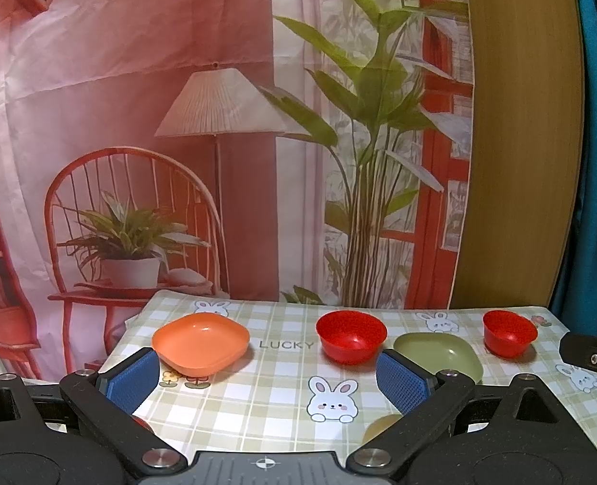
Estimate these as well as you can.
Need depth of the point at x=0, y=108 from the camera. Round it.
0.53 meters

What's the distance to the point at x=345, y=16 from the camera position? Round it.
0.53 meters

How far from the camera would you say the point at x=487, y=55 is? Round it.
0.54 meters

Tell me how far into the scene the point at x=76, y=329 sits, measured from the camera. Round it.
0.75 meters

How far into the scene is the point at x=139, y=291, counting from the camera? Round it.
0.75 meters

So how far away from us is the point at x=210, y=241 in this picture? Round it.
0.70 meters

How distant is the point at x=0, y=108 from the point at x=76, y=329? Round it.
0.57 meters

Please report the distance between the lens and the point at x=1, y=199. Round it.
0.61 meters

